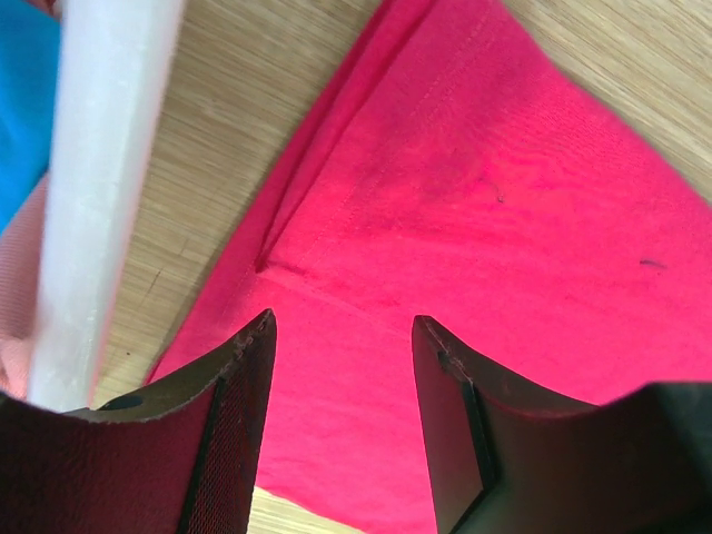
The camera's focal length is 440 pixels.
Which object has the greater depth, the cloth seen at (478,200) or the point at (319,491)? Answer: point at (319,491)
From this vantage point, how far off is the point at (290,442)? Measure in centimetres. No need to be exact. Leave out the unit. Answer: 28
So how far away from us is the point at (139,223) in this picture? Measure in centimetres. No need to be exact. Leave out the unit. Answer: 19
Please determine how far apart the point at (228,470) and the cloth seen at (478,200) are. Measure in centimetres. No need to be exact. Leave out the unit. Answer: 14
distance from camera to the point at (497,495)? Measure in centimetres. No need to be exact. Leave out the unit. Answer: 7
